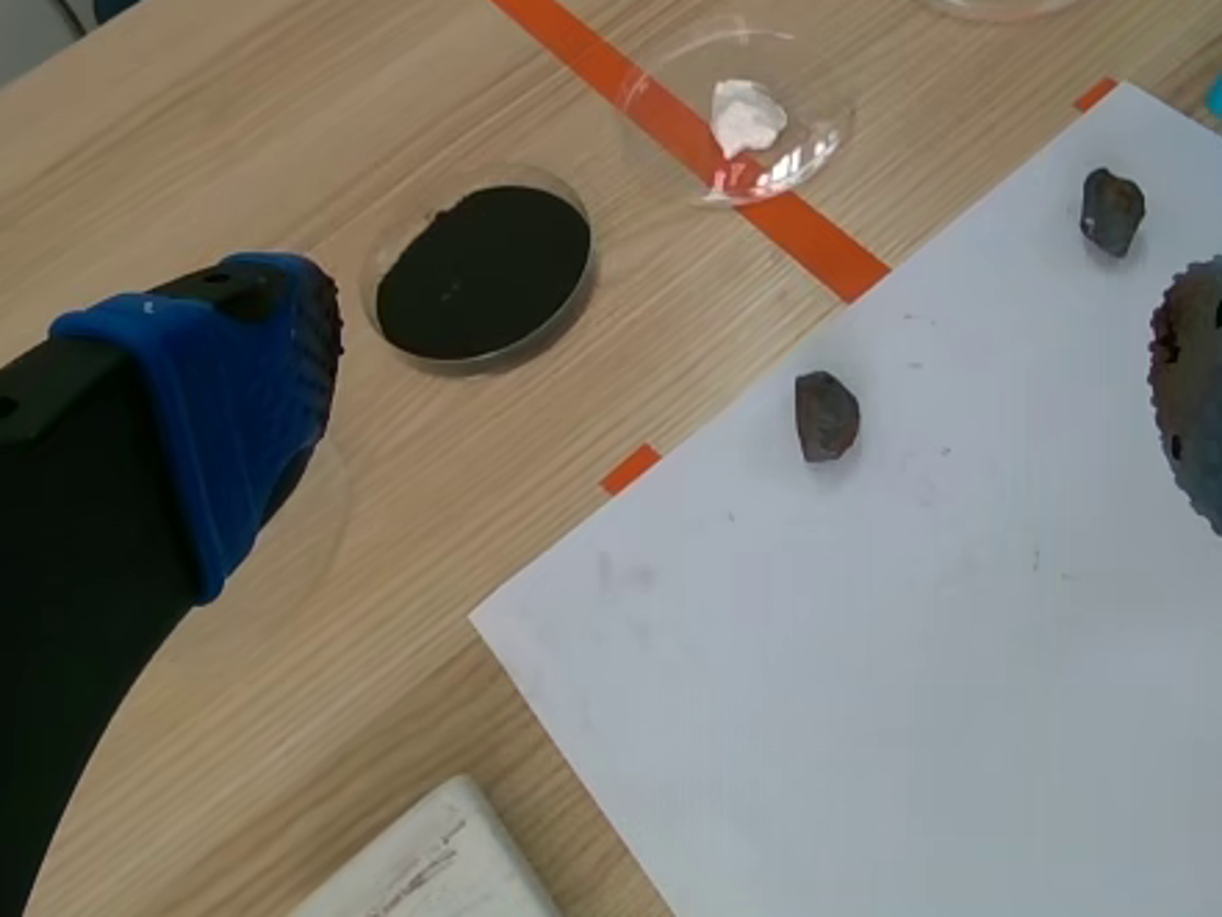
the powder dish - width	91mm
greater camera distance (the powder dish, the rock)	the powder dish
